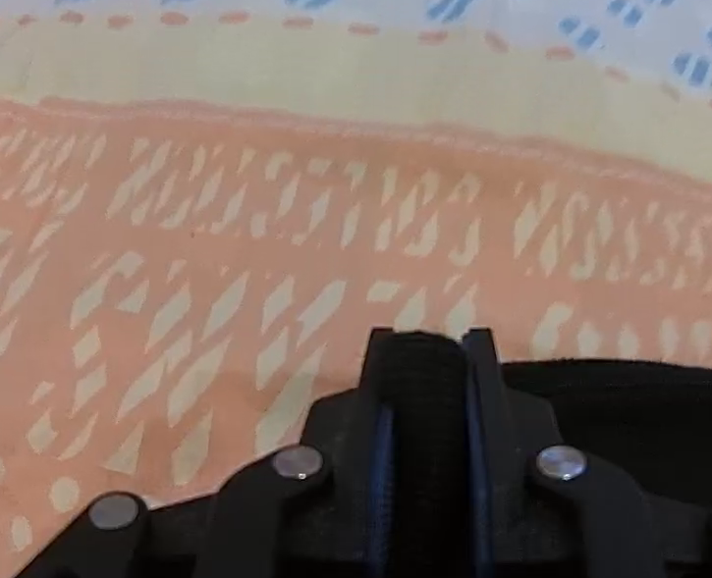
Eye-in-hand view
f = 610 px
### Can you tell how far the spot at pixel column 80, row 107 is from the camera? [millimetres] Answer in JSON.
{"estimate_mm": 239}

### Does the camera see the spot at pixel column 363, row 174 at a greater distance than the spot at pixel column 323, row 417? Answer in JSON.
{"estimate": true}

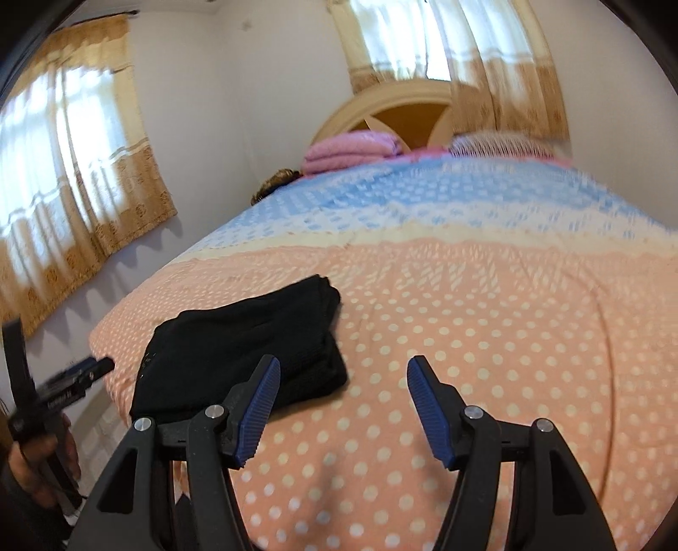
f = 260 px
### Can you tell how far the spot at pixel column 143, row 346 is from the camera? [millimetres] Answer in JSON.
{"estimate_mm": 366}

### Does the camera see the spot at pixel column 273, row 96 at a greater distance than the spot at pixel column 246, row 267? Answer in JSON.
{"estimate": true}

